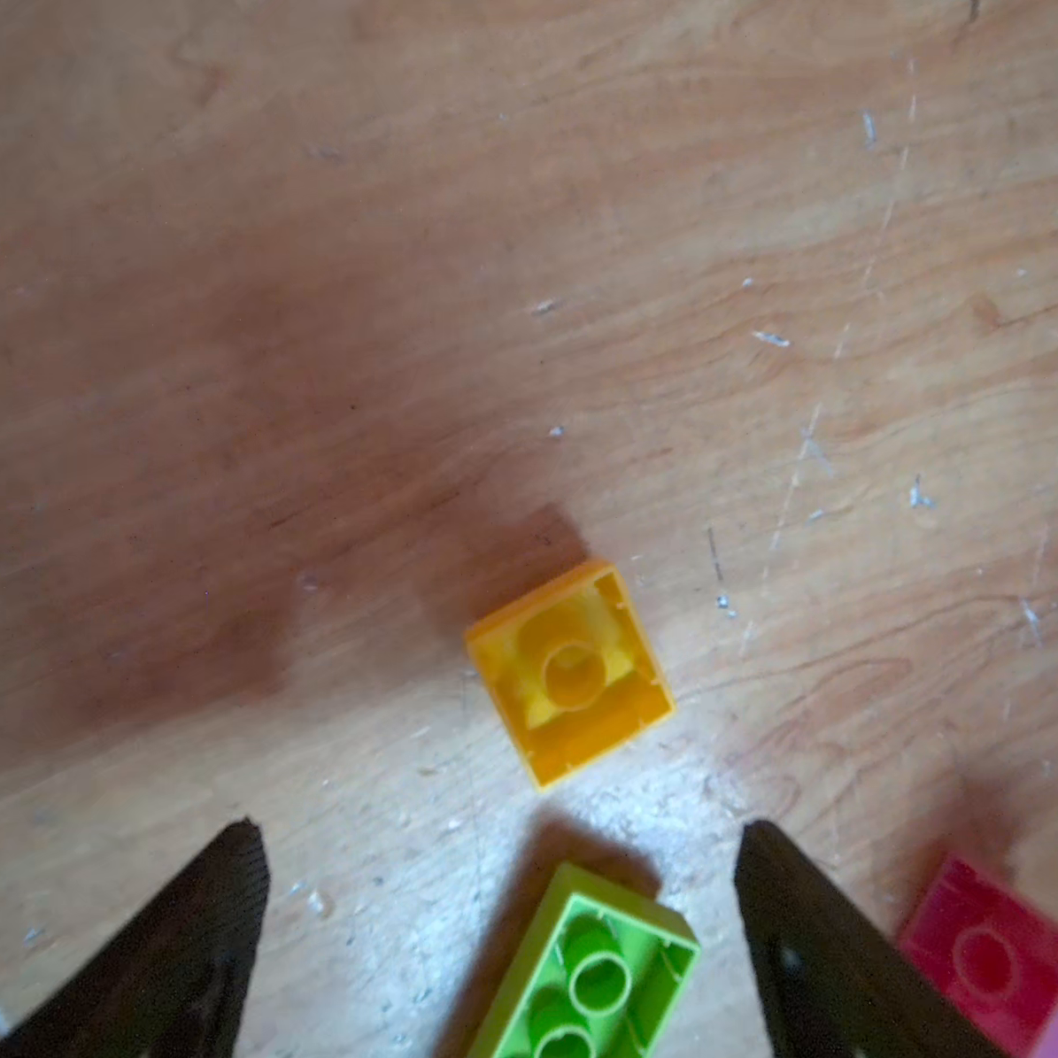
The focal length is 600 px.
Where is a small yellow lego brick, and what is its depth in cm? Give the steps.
Pixel: (561, 654)
Endpoints: (531, 592), (614, 747)
Size in pixels = √((614 − 531)² + (747 − 592)²) = 176 px
Physical size ≈ 3.4 cm
Distance = focal length × physical size ÷ size in pixels = 600 × 3.4 ÷ 176 = 11.6 cm
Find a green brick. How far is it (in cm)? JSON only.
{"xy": [603, 964], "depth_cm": 12.8}
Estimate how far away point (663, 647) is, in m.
0.131
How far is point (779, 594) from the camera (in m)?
0.134
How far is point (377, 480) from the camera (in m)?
0.119
